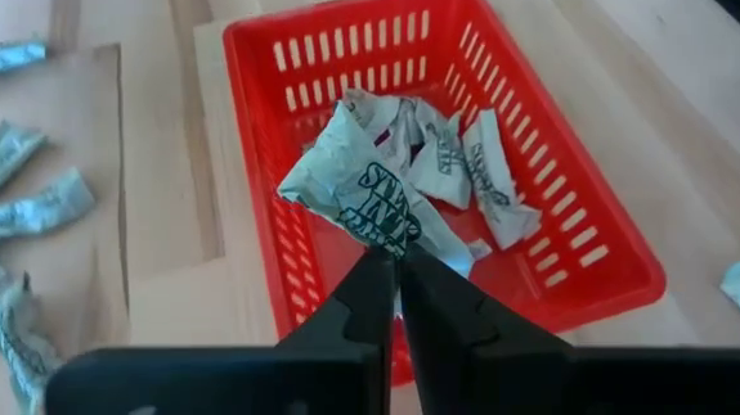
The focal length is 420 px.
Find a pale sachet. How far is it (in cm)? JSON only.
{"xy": [514, 220], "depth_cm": 16.9}
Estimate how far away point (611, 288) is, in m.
0.131
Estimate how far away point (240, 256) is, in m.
0.188
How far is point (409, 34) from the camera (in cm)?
20.2
